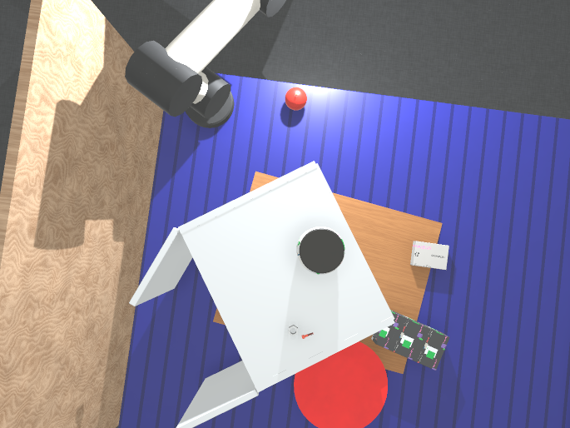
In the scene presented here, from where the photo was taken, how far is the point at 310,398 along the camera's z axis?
1.117 meters

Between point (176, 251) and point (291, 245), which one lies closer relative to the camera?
point (291, 245)

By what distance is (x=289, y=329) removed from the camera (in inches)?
32.86

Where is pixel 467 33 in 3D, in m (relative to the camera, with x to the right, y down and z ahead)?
(0.917, -0.905, 2.046)

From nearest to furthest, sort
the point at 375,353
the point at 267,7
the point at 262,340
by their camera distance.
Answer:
the point at 262,340 → the point at 267,7 → the point at 375,353

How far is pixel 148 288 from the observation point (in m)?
0.879

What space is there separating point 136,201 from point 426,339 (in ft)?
3.079

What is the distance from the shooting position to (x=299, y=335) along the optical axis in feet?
2.768

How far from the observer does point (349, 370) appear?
1.125 meters

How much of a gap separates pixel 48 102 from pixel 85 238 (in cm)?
33.8

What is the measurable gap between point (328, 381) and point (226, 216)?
582 millimetres

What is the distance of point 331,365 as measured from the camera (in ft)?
3.696

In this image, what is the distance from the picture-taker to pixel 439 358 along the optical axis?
1071mm

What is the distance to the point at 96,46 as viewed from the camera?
94.1 cm

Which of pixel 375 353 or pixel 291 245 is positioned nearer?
pixel 291 245

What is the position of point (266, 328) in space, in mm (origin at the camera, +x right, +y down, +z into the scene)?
(-37, 237, 845)

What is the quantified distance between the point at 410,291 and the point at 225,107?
2.387 ft
